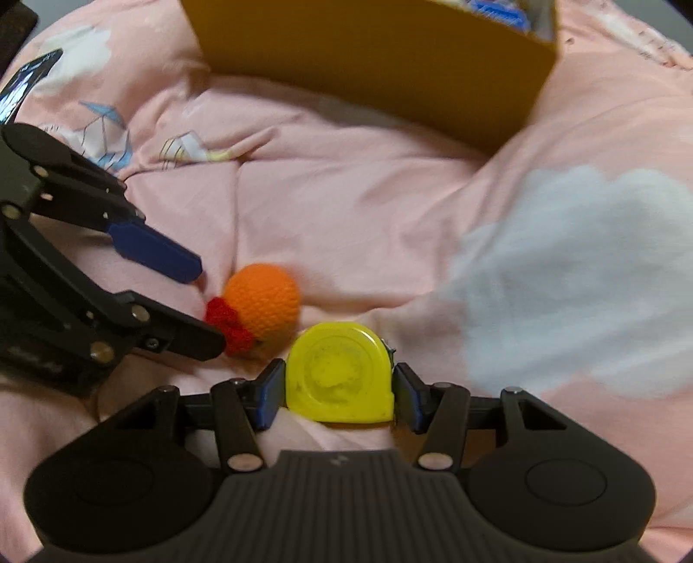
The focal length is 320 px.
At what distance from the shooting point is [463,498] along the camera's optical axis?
4.3cm

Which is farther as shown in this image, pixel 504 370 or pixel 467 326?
pixel 467 326

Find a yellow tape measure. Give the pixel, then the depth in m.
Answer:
(340, 375), 0.140 m

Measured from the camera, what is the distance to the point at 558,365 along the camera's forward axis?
10.3cm

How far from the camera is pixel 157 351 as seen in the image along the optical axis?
11.2 cm

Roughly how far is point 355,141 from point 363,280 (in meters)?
0.103

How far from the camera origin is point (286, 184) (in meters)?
0.203

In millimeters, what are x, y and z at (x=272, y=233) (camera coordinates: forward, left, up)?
(199, 43, 37)

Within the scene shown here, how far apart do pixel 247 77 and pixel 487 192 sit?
0.238 metres

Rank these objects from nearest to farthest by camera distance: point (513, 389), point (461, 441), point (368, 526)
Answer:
point (368, 526)
point (461, 441)
point (513, 389)

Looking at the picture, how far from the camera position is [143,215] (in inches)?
5.64

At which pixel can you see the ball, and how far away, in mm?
[264,299], 167 mm

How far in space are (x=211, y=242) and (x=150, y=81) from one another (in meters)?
0.181

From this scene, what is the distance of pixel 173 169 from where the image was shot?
0.720 feet

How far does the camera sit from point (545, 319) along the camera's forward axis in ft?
0.378

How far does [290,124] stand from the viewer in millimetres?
222

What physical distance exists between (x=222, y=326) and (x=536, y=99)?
0.767ft

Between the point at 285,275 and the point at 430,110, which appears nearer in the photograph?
the point at 285,275

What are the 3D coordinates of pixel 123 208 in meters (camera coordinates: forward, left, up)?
(0.130, 0.108, 0.042)
